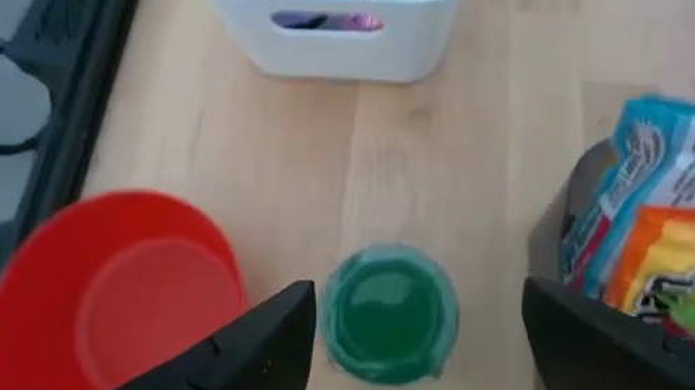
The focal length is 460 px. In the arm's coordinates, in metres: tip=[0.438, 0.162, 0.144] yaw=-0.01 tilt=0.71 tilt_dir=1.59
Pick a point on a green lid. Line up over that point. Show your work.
Green lid: at (391, 305)
Going straight down, the gripper lands at: (411, 312)
Offset right in the picture ≈ -0.006 m
Offset up in the picture ≈ 0.003 m
Picture right, in the arm's axes = (cos(yaw), sin(yaw)) = (cos(-0.01), sin(-0.01)) = (1.000, -0.010)
Picture up, in the arm's axes = (-sin(yaw), cos(yaw)) = (0.010, 1.000)
Move = offset right × picture right + offset up × picture up = -0.006 × (1.000, -0.010) + 0.003 × (0.010, 1.000) = (-0.006, 0.003) m
Target = tip + move = (0.438, 0.162) + (-0.006, 0.003) = (0.432, 0.165) m
Length of the move = √((-0.006)² + 0.003²) = 0.007 m
Lined up to begin with (within 0.02 m)? 0.007 < 0.02, so yes
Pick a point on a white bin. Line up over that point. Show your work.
White bin: at (393, 54)
Going straight down, the gripper lands at: (411, 312)
Offset right in the picture ≈ -0.002 m
Offset up in the picture ≈ 0.151 m
Picture right, in the arm's axes = (cos(yaw), sin(yaw)) = (cos(-0.01), sin(-0.01)) = (1.000, -0.010)
Picture up, in the arm's axes = (-sin(yaw), cos(yaw)) = (0.010, 1.000)
Move = offset right × picture right + offset up × picture up = -0.002 × (1.000, -0.010) + 0.151 × (0.010, 1.000) = (0.000, 0.151) m
Target = tip + move = (0.438, 0.162) + (0.000, 0.151) = (0.438, 0.313) m
Length of the move = √(0.000² + 0.151²) = 0.151 m
Lined up to begin with (within 0.02 m)? 0.151 ≥ 0.02, so no
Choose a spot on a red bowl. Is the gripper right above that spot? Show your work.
Red bowl: at (120, 286)
Going straight down, the gripper lands at: (411, 312)
Offset right in the picture ≈ -0.156 m
Offset up in the picture ≈ 0.030 m
Picture right, in the arm's axes = (cos(yaw), sin(yaw)) = (cos(-0.01), sin(-0.01)) = (1.000, -0.010)
Picture up, in the arm's axes = (-sin(yaw), cos(yaw)) = (0.010, 1.000)
Move = offset right × picture right + offset up × picture up = -0.156 × (1.000, -0.010) + 0.030 × (0.010, 1.000) = (-0.156, 0.032) m
Target = tip + move = (0.438, 0.162) + (-0.156, 0.032) = (0.282, 0.194) m
Length of the move = √((-0.156)² + 0.032²) = 0.159 m
Lined up (within 0.02 m)? 0.159 ≥ 0.02, so no
